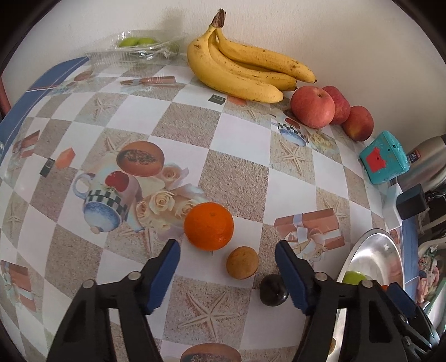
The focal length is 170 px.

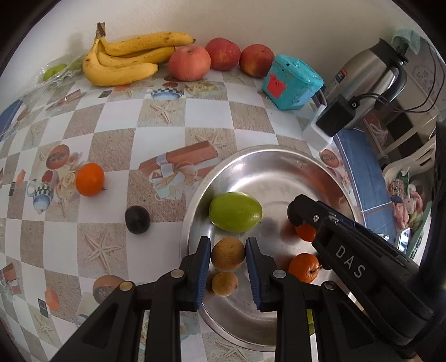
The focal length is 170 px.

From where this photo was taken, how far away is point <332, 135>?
23.0 centimetres, roughly.
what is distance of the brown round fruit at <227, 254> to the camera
11.1 centimetres or so.
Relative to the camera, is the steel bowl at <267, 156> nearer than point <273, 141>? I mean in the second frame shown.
yep
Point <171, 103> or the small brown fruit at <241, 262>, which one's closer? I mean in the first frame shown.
The small brown fruit at <241, 262> is the nearer one.
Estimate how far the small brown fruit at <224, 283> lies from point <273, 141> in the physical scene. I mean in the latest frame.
That's roughly 19.5 centimetres.
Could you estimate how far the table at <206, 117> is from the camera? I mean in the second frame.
Maybe 21.8 centimetres.
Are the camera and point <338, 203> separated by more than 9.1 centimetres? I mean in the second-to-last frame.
yep
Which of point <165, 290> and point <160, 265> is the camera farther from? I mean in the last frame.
My answer is point <160, 265>.
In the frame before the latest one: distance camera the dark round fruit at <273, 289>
It's about 11.3 centimetres away.
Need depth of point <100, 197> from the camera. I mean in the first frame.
Close to 12.7 centimetres.
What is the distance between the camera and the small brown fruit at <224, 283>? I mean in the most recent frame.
13.9 centimetres or so.
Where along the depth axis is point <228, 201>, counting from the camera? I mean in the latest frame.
Approximately 15.3 centimetres.
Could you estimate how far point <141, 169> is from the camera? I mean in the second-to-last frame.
14.6 centimetres.
